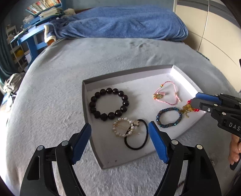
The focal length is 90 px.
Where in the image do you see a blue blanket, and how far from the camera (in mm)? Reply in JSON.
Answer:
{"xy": [120, 21], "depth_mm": 609}

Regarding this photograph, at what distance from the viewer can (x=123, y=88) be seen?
0.795ft

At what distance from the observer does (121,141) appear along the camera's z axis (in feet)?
0.510

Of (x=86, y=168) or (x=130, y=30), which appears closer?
(x=86, y=168)

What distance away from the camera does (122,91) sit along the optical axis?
219 mm

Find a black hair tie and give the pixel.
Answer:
(135, 148)

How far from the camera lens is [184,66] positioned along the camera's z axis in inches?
14.56

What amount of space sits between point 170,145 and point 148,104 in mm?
146

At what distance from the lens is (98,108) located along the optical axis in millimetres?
200

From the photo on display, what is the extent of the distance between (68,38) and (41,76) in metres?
0.552

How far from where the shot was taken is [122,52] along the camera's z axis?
397mm

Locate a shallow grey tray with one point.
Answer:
[86, 96]

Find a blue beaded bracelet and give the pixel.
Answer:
[167, 125]

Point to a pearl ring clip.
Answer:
(114, 128)

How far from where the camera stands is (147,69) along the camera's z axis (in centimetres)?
25.6

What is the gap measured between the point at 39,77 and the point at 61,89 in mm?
163

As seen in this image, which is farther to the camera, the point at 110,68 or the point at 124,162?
the point at 110,68

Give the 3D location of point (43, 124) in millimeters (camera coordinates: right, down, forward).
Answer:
(-181, 62, 161)

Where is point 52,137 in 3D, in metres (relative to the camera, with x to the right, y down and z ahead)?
(-0.142, 0.083, 0.147)

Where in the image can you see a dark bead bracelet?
[109, 90]

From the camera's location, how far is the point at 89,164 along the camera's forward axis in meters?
0.125

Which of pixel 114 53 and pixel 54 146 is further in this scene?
pixel 114 53

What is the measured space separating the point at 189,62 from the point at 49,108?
67.0 centimetres
